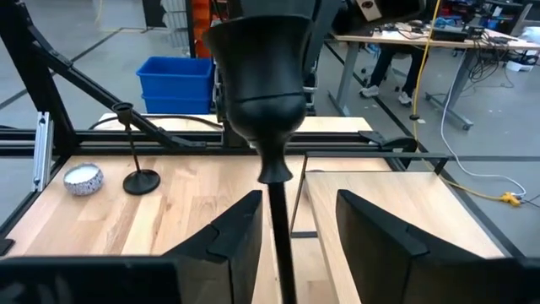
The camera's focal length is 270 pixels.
I need to know if the thin stem located at <278, 236> is closer than 0.04m to the camera.
No.
From where the camera is, is point <388, 285> the more distant one compared to point <456, 25>?
No.
How far from the thin stem located at <278, 236> is point <421, 113> (metres)? Leave out the unit.
3.27
